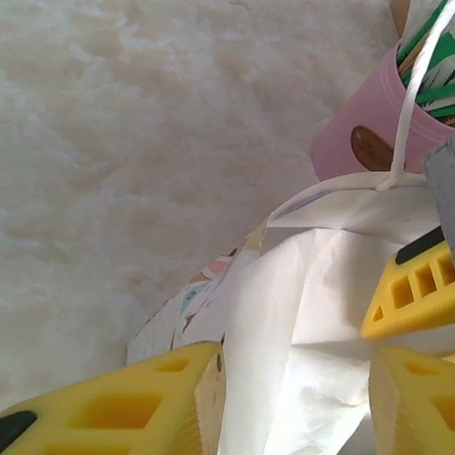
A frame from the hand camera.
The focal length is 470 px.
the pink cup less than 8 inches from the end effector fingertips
No.

